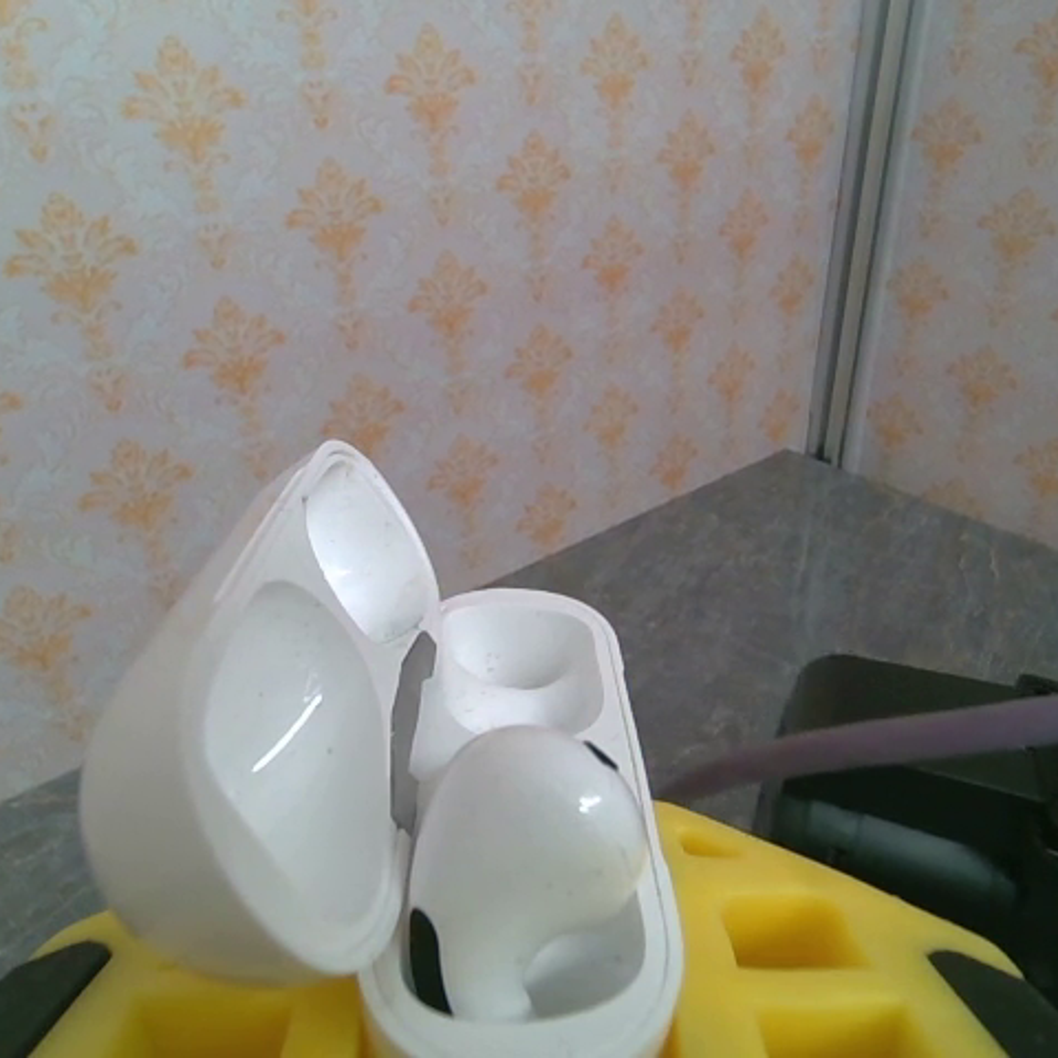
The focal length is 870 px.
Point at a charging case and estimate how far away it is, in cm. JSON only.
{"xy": [245, 843], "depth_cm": 5.4}
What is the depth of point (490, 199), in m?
0.55
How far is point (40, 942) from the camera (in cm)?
41.4
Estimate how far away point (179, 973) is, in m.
0.06
